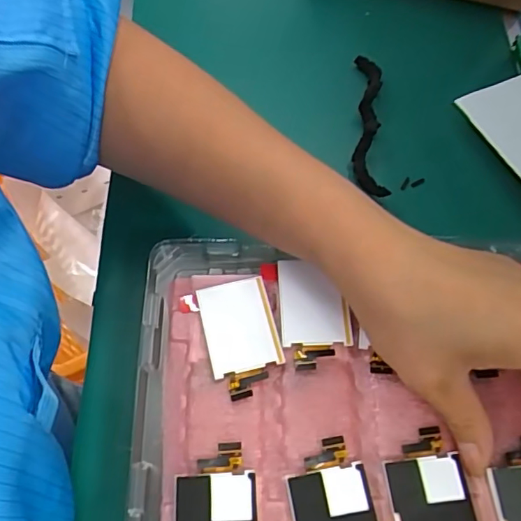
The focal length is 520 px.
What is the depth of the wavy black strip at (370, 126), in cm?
35.3
